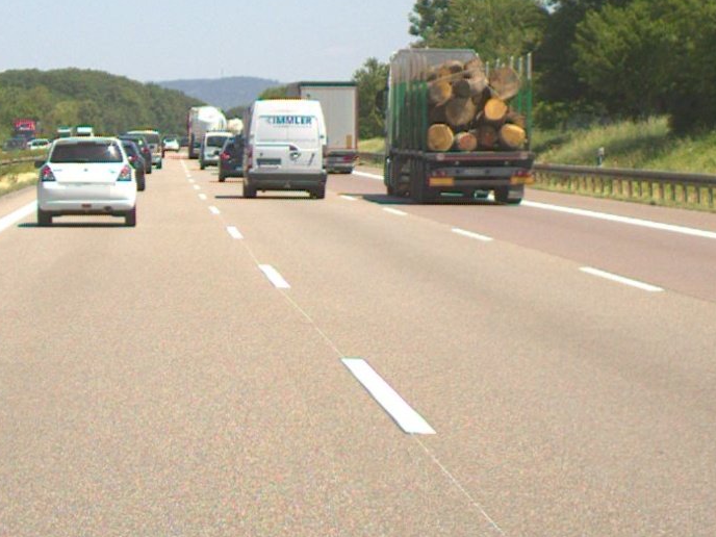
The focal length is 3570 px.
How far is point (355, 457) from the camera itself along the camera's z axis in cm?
1679

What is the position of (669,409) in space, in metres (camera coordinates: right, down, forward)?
(1.74, 0.78, 20.19)

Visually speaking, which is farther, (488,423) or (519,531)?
(488,423)

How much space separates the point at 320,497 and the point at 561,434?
3.73 metres

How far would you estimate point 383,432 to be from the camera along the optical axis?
1834 centimetres

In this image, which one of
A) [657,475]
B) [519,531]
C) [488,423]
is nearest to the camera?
[519,531]

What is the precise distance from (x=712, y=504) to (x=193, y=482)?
7.54 ft

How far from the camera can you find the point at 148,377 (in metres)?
22.2

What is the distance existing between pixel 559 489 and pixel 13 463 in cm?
263

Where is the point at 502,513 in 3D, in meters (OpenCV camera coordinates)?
(0.58, 0.98, 14.48)

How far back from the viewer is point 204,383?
71.0ft

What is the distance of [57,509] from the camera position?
14.4 metres

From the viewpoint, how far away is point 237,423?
18.8 m

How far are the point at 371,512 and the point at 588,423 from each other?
4837 millimetres

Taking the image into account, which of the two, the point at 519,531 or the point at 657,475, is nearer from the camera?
the point at 519,531

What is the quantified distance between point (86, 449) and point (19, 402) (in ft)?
9.69

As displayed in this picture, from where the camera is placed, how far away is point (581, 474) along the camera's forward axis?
1618 centimetres

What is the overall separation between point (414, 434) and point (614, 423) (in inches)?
56.6

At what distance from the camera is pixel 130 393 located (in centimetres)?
2059

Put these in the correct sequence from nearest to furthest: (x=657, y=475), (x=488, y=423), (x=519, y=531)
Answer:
(x=519, y=531) → (x=657, y=475) → (x=488, y=423)

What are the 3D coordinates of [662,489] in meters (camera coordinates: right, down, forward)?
(1.31, 0.95, 15.58)

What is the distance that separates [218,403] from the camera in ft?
65.7
